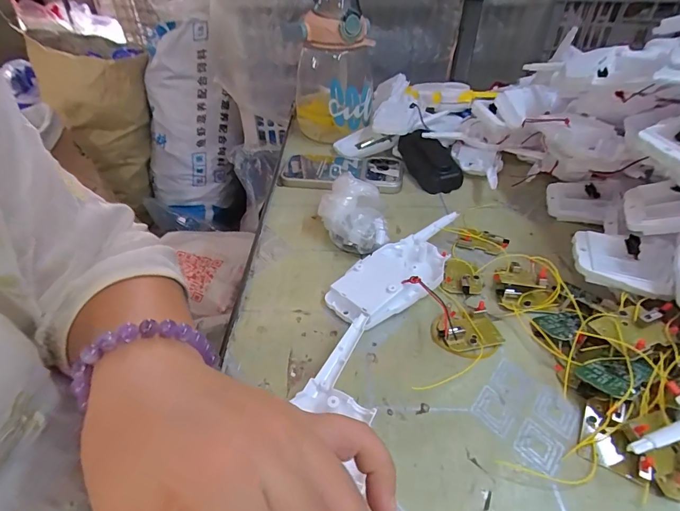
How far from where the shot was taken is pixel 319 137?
58.9 centimetres

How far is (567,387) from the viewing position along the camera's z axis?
0.264 m

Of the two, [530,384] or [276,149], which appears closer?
[530,384]

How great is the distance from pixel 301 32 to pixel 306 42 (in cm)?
1.4

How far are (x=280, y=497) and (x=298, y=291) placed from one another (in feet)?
0.723

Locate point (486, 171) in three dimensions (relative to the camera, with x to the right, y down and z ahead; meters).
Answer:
(0.178, -0.102, 0.480)

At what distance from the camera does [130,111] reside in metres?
1.346

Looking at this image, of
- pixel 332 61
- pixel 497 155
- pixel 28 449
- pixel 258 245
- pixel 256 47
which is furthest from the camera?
pixel 256 47

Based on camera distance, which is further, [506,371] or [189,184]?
[189,184]

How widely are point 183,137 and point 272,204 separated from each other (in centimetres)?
106.9

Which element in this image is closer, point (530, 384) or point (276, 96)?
point (530, 384)

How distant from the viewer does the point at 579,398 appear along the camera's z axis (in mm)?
258

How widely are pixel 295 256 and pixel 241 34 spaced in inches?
32.10

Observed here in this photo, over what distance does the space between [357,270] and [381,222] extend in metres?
0.070

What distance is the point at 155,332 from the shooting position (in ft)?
0.612

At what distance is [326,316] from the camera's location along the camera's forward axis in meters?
0.313

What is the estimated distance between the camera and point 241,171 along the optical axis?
1127mm

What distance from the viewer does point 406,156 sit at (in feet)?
1.708

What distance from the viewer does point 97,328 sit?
25.2 centimetres

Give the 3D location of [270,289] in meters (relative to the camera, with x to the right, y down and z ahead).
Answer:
(-0.059, 0.029, 0.336)

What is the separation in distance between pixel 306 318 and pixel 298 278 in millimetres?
49

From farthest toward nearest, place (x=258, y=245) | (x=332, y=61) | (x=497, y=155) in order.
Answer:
(x=332, y=61), (x=497, y=155), (x=258, y=245)

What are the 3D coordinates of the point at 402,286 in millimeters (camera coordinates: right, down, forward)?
(49, 25, 312)
